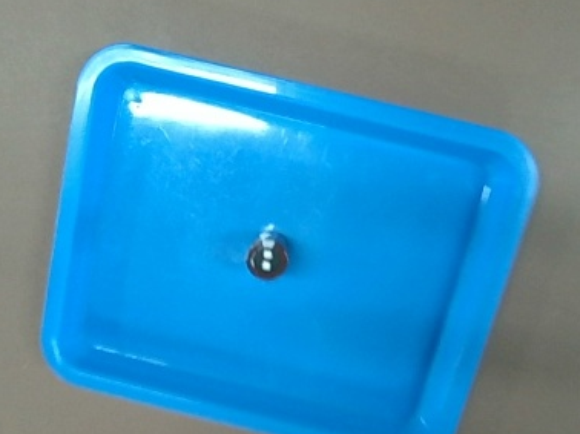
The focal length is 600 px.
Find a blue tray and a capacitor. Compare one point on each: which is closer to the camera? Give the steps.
Blue tray: at (102, 355), depth ≈ 49.1 cm
Capacitor: at (267, 255), depth ≈ 42.5 cm
Compare the depths: 42.5 < 49.1
Closer: capacitor
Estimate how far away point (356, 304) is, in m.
0.472
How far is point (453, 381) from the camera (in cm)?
45.7
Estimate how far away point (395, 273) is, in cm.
46.4
